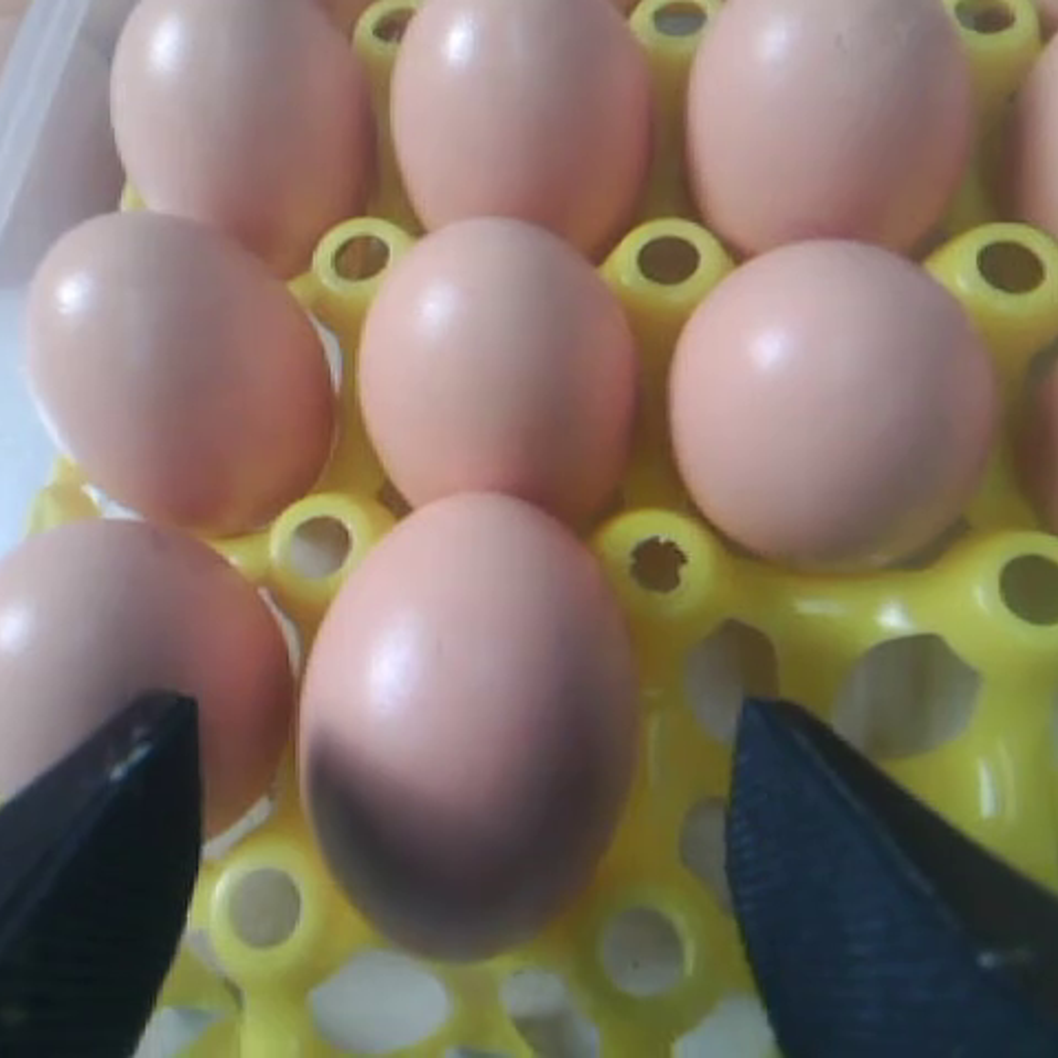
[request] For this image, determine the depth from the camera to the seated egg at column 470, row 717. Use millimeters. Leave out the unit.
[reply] 113
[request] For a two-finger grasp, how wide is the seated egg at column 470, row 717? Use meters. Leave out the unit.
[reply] 0.039
